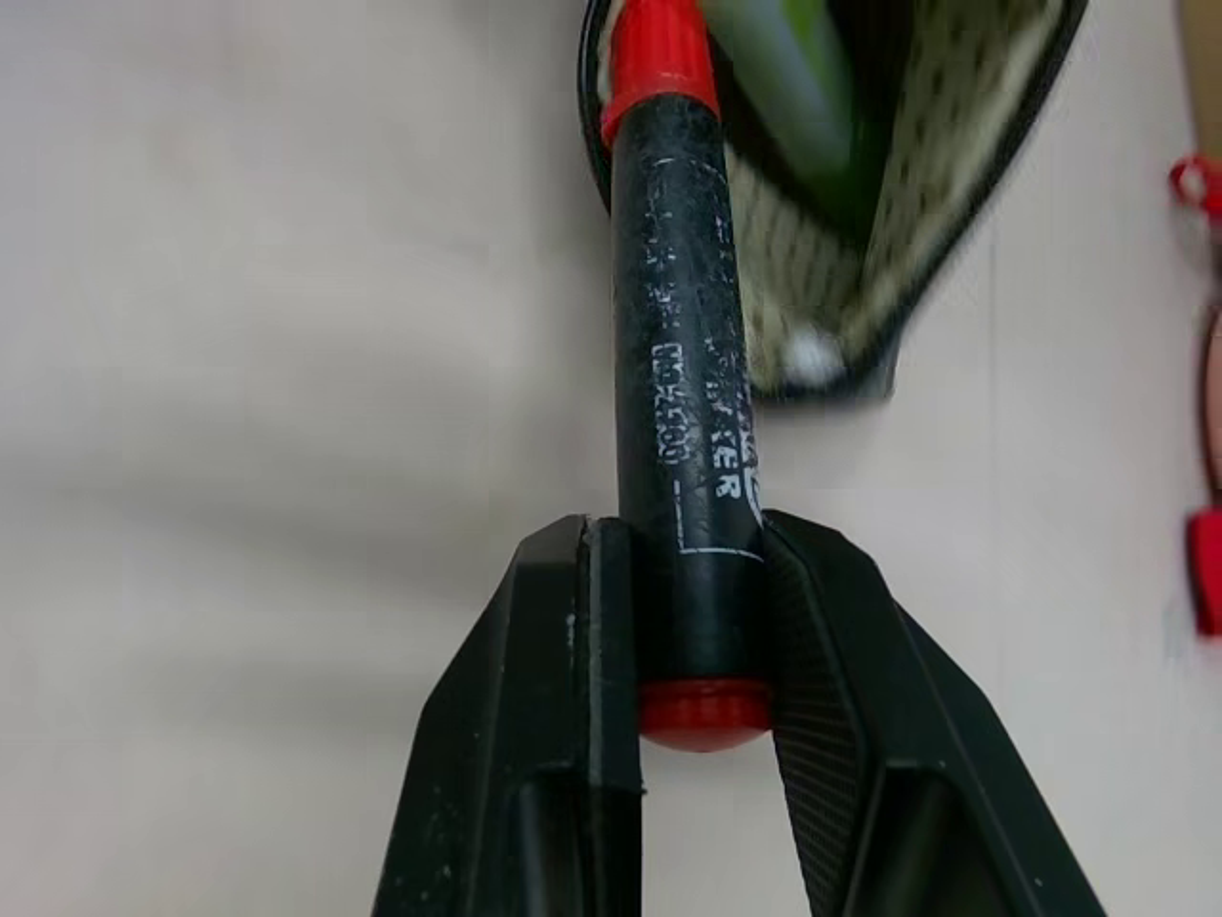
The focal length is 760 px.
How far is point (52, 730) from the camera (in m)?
0.11
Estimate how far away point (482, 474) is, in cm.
15.5
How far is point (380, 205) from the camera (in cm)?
15.1
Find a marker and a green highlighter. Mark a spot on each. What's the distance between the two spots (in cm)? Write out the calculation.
Marker: pixel (680, 381), depth ≈ 9.4 cm
Green highlighter: pixel (783, 79), depth ≈ 15.5 cm
Gap across the image ≈ 7.4 cm
Depth gap = 15.5 - 9.4 = 6.1 cm
Total distance = sqrt(gap across the image^2 + depth gap^2) = sqrt(7.4^2 + 6.1^2) = 9.6 cm
